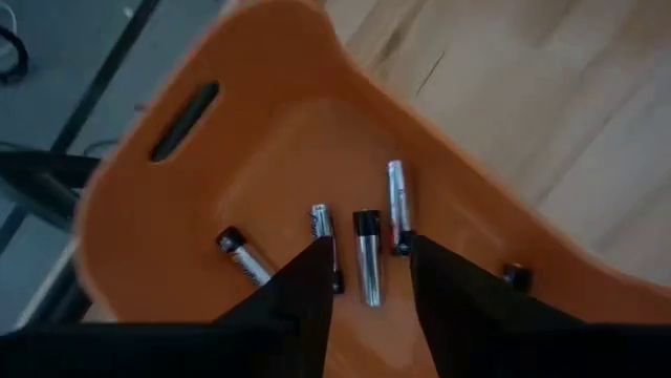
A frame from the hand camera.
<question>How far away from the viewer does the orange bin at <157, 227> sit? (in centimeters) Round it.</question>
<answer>16 centimeters</answer>
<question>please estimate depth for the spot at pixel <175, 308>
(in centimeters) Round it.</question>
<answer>15 centimeters</answer>
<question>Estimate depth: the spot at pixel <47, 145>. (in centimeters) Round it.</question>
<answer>130 centimeters</answer>
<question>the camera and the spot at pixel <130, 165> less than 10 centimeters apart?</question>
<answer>Nope</answer>
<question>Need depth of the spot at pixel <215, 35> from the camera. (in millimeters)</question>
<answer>127 millimeters</answer>
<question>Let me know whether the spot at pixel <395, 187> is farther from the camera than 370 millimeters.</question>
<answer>Nope</answer>
